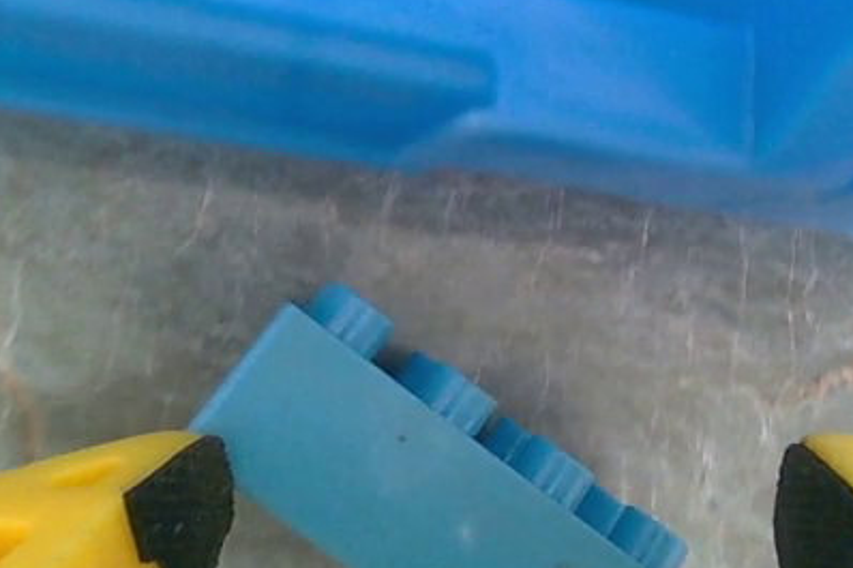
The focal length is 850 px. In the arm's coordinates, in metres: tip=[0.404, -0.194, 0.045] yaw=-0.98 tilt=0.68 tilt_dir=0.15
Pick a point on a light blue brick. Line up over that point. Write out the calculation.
Light blue brick: pixel (457, 506)
Where the gripper would land: (477, 462)
Gap right in the picture ≈ -0.002 m
Gap up in the picture ≈ -0.005 m
Picture right, in the arm's axes = (cos(yaw), sin(yaw)) = (cos(-0.98), sin(-0.98)) = (0.557, -0.830)
Picture up, in the arm's axes = (-sin(yaw), cos(yaw)) = (0.830, 0.557)
Move = gap right * picture right + gap up * picture up = -0.002 * (0.557, -0.830) + (-0.005) * (0.830, 0.557) = (-0.005, -0.001) m
Target = tip + move = (0.404, -0.194) + (-0.005, -0.001) = (0.399, -0.195) m
Distance to move = sqrt((-0.005)^2 + (-0.001)^2) = 0.005 m
Lined up already (within 0.02 m)? 0.005 < 0.02, so yes
